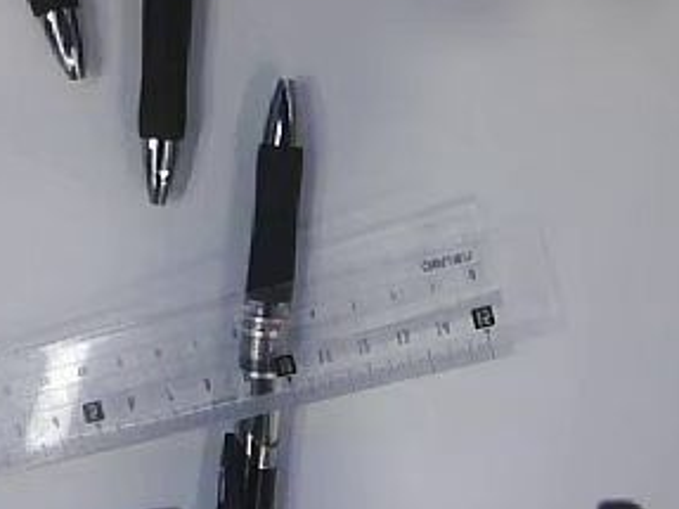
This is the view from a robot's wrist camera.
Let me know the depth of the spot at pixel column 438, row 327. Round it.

29 cm

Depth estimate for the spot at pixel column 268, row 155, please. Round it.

28 cm

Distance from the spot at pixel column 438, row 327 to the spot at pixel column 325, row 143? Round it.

5 cm

